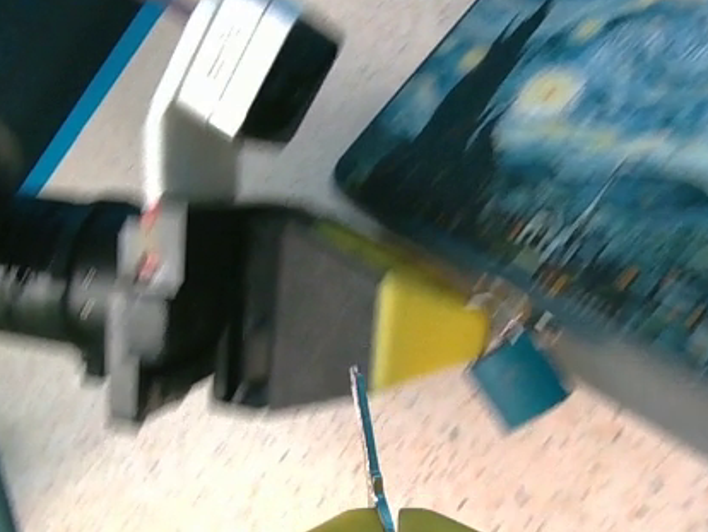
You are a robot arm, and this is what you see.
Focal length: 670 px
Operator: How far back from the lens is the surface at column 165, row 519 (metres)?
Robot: ~0.369 metres
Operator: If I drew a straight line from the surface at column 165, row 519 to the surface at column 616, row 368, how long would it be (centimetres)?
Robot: ~28.2 centimetres
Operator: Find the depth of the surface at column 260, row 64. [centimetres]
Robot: ~19.3 centimetres
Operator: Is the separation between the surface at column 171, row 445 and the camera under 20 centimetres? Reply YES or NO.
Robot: NO
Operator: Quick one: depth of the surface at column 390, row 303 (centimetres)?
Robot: ~18.9 centimetres
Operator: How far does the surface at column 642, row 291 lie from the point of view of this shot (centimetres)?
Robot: ~16.3 centimetres
